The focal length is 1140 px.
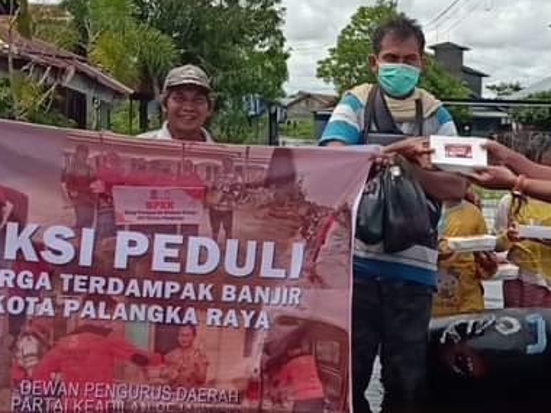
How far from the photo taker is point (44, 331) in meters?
4.99

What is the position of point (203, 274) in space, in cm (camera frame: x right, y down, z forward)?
(-32, 30, 511)

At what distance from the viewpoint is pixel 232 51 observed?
24.5 metres

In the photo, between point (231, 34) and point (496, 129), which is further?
point (496, 129)

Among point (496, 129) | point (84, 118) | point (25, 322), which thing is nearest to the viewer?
point (25, 322)

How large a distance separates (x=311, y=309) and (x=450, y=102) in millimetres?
39965

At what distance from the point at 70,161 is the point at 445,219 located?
2.21 meters

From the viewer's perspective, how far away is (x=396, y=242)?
16.4ft

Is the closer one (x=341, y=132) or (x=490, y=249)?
(x=341, y=132)

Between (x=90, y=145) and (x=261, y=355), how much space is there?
3.95 feet

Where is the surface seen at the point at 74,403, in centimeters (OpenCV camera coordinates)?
(-87, 86, 501)

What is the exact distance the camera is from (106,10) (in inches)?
715

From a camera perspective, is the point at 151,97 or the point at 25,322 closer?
the point at 25,322

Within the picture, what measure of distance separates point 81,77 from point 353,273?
16.3ft

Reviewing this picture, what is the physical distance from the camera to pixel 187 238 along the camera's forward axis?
16.8ft

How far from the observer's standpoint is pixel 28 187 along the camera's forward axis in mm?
5008

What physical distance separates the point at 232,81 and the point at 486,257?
19.0 metres

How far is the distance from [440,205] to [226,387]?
128 centimetres

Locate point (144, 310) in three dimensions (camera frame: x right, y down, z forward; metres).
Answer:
(-0.57, 0.46, 5.06)

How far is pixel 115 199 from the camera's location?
5078mm

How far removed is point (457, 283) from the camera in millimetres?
6346

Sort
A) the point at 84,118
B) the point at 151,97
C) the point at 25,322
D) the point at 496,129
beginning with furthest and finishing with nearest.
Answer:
the point at 496,129 → the point at 151,97 → the point at 84,118 → the point at 25,322

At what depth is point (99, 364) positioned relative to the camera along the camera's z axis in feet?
16.5
